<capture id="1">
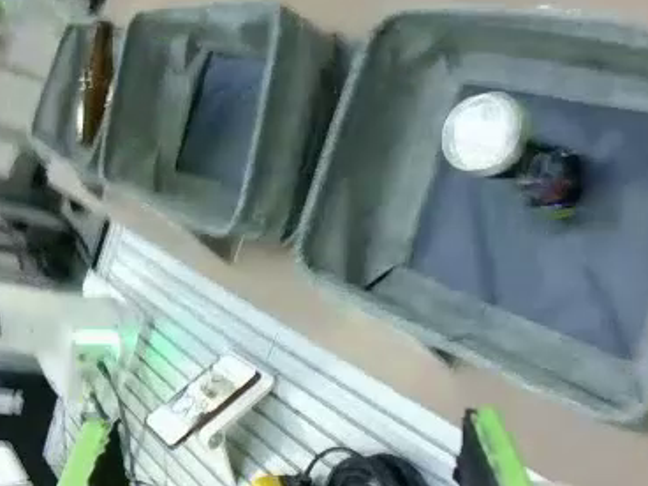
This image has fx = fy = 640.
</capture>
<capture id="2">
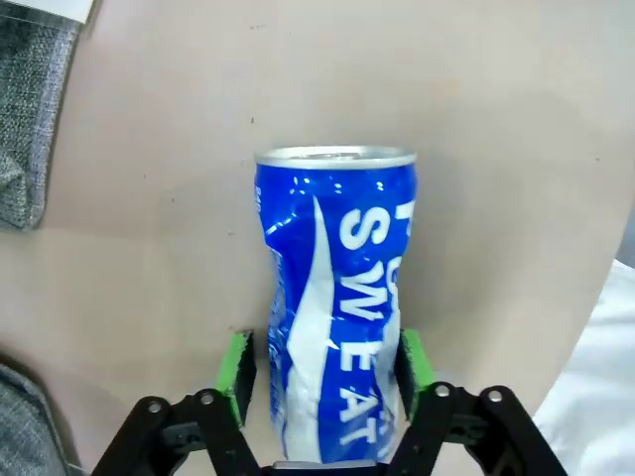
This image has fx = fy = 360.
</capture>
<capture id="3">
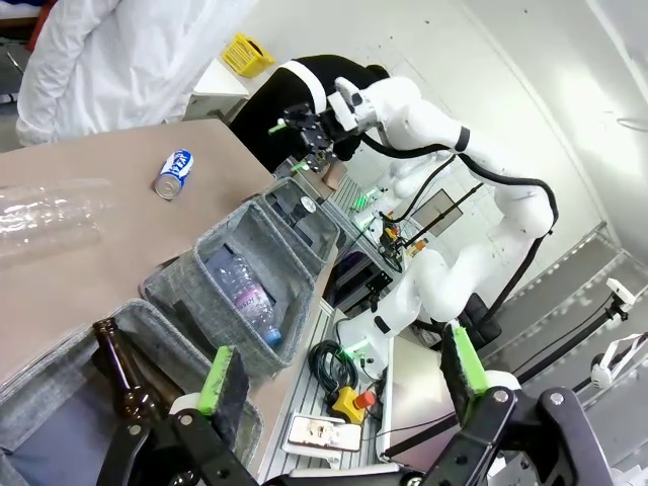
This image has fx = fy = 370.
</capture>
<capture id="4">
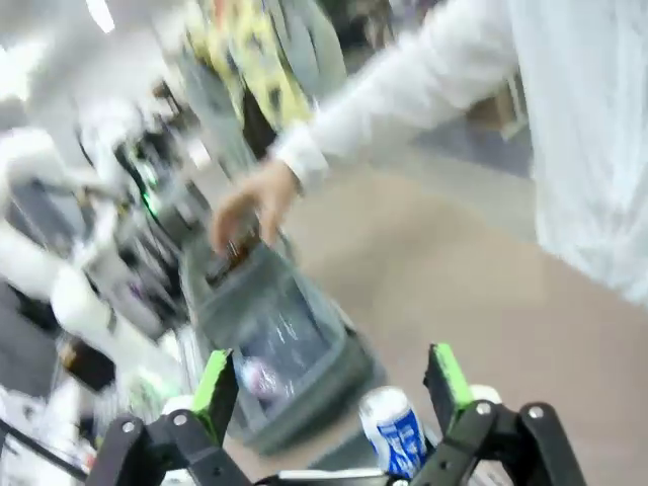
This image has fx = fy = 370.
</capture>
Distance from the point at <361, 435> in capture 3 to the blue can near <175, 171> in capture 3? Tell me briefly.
Straight line: 650 millimeters.

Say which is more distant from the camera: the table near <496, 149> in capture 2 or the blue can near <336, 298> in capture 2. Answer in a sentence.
I'd go with the table.

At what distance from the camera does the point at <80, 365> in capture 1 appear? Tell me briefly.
999 millimeters from the camera.

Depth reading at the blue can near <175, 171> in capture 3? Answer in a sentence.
It's about 657 millimeters away.

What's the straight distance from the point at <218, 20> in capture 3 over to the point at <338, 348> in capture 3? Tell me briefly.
approx 906 millimeters

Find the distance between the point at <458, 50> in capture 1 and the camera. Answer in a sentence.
The camera is 490 millimeters from the point at <458, 50> in capture 1.

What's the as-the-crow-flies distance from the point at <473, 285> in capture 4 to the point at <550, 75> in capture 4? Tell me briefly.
Just about 325 millimeters.

